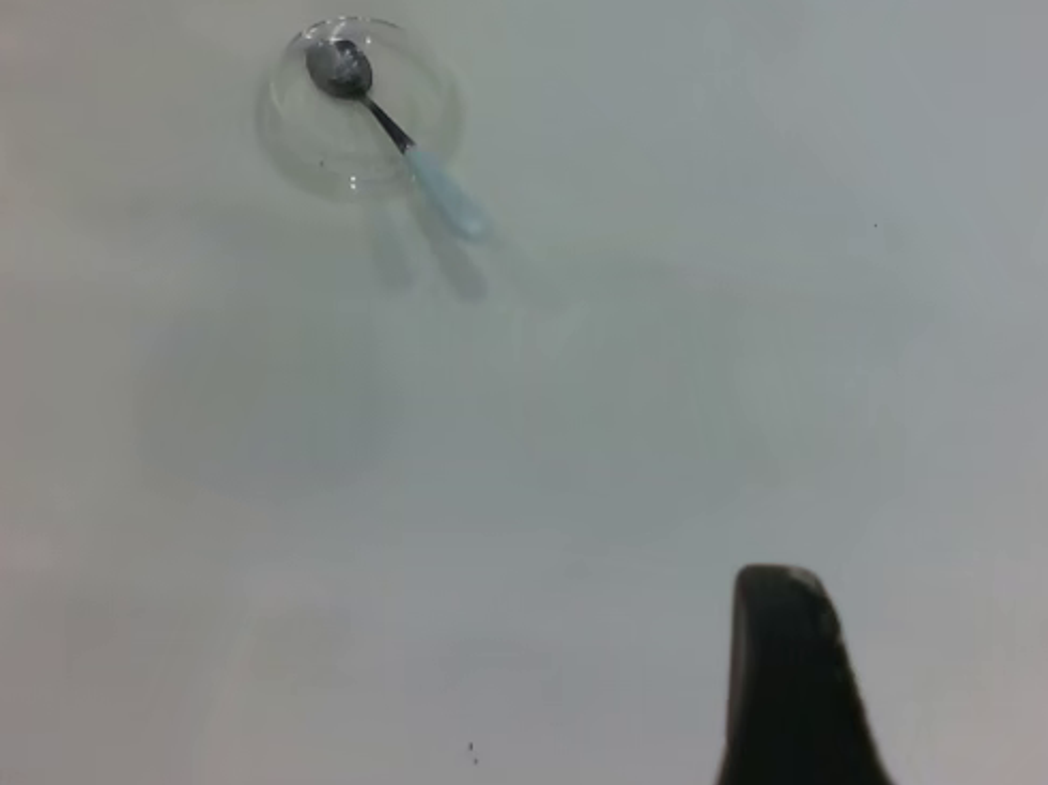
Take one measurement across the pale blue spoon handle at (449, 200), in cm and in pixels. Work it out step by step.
Real size ≈ 5.2 cm
Edge pixels: (404, 151), (482, 236)
Size in pixels = √((482 - 404)² + (236 - 151)²) = 115 px
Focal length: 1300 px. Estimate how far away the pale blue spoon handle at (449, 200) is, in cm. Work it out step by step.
Depth = focal length · real size / size in pixels = 1300 · 5.2 / 115 = 58.8 cm
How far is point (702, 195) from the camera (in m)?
0.563
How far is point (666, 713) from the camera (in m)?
0.452
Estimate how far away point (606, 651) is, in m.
0.460
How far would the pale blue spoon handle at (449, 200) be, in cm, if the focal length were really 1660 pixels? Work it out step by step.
Depth = focal length · real size / size in pixels = 1660 · 5.2 / 115 = 75.1 cm
